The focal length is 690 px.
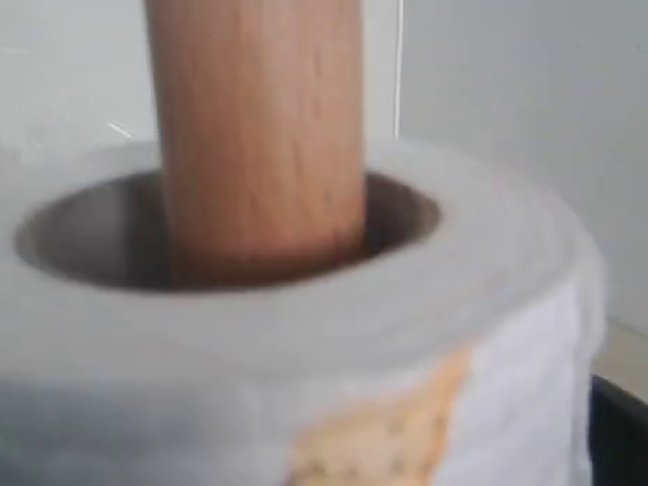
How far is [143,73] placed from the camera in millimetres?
675

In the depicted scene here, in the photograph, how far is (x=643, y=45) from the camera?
56.8cm

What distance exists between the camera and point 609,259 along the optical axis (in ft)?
2.09

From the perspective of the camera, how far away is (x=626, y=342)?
593mm

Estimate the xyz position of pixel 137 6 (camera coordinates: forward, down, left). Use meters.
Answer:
(0.652, -0.227, 0.179)

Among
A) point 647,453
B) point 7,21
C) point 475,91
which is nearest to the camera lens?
point 647,453

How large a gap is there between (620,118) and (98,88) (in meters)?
0.47

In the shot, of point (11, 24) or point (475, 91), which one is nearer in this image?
point (11, 24)

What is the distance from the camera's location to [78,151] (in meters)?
0.67

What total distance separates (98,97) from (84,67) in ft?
0.10

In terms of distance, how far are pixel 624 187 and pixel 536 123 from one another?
11.2cm

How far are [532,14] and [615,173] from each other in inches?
6.71

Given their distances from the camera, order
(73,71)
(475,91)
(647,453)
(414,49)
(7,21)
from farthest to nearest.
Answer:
(414,49) > (475,91) > (73,71) > (7,21) > (647,453)

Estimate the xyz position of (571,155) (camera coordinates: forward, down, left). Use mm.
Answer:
(652, -81, -228)

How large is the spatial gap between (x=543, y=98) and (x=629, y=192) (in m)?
0.12

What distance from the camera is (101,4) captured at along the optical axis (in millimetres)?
632

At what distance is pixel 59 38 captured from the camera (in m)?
0.62

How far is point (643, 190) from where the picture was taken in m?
0.59

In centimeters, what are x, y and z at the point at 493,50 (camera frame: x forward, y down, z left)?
(71.4, -19.6, -17.3)

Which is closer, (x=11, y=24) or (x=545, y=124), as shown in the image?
(x=11, y=24)

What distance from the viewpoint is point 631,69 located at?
0.58m

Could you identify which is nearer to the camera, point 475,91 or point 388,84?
point 475,91

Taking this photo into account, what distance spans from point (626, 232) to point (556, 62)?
167 mm
